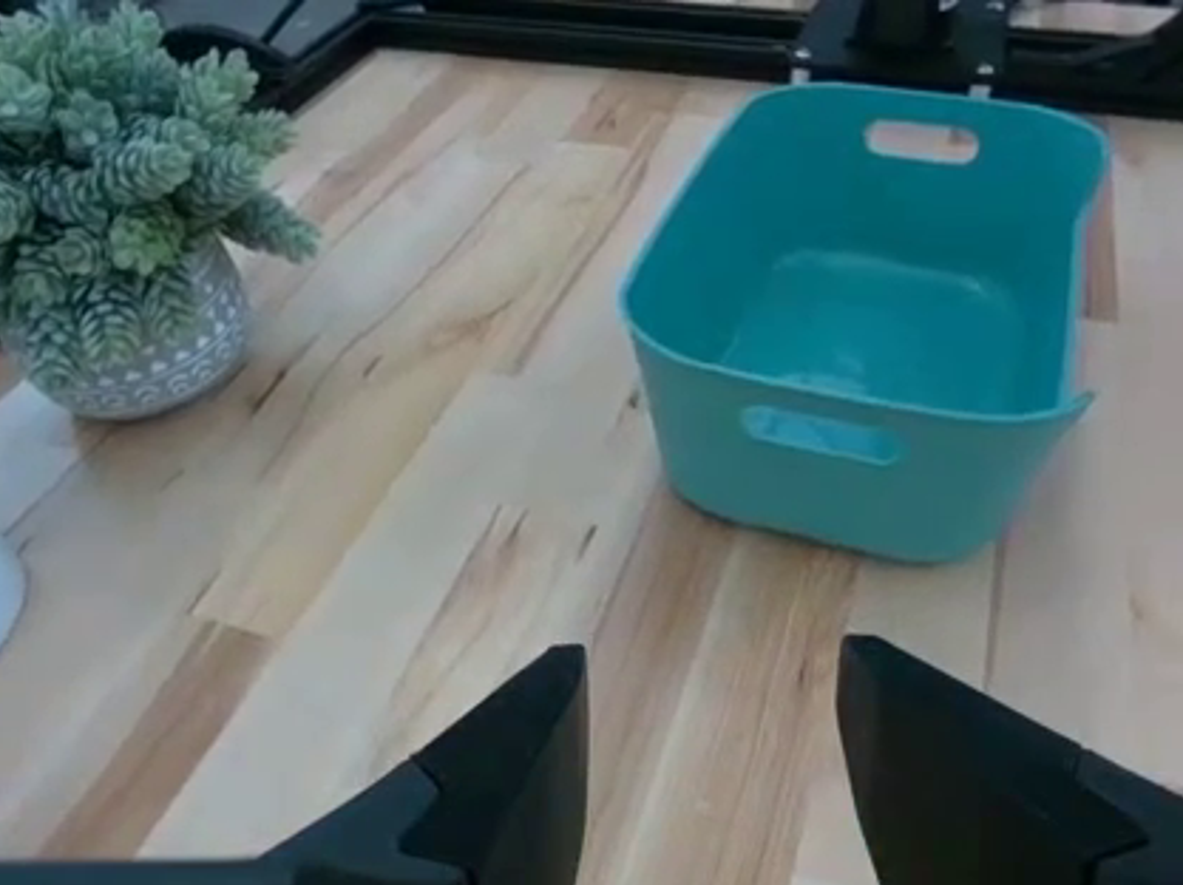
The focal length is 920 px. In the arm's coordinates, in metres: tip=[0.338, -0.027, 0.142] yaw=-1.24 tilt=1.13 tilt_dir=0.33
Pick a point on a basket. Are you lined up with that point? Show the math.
Basket: pixel (858, 449)
Where the gripper would land, going straight down: below the picture
Offset right in the picture ≈ 0.061 m
Offset up in the picture ≈ 0.154 m
Picture right, in the arm's axes = (cos(yaw), sin(yaw)) = (cos(-1.24), sin(-1.24)) = (0.325, -0.946)
Picture up, in the arm's axes = (-sin(yaw), cos(yaw)) = (0.946, 0.325)
Move = offset right · picture right + offset up · picture up = 0.061 · (0.325, -0.946) + 0.154 · (0.946, 0.325) = (0.166, -0.008) m
New position = tip + move = (0.338, -0.027) + (0.166, -0.008) = (0.504, -0.035) m
Length of the move = √(0.166² + (-0.008)²) = 0.166 m
Lined up (within 0.02 m)? 0.166 ≥ 0.02, so no
